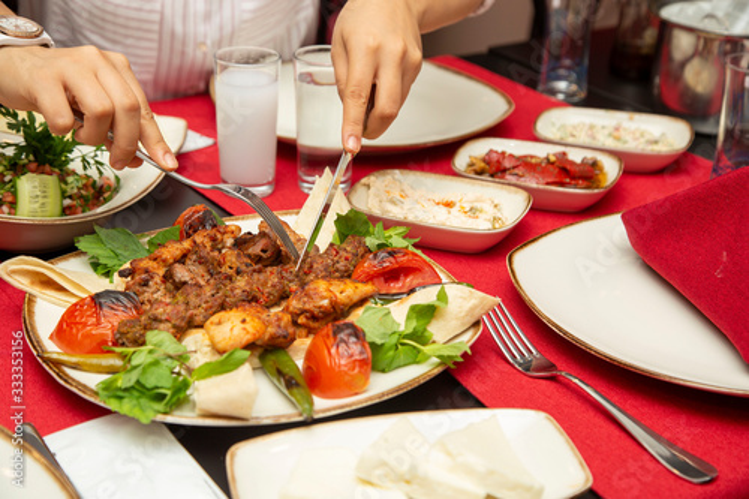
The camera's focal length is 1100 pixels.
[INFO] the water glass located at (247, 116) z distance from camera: 98 cm
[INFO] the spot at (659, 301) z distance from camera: 83 cm
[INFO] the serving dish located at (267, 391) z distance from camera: 71 cm
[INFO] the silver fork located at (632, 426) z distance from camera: 71 cm
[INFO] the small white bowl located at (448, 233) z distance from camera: 88 cm
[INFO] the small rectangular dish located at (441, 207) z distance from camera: 93 cm
